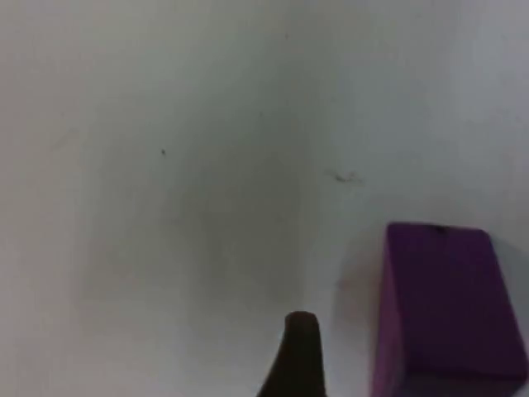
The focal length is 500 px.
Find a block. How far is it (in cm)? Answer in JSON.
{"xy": [446, 307], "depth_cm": 12.1}
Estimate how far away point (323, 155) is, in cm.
14.0
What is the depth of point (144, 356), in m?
0.14
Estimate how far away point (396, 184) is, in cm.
14.2
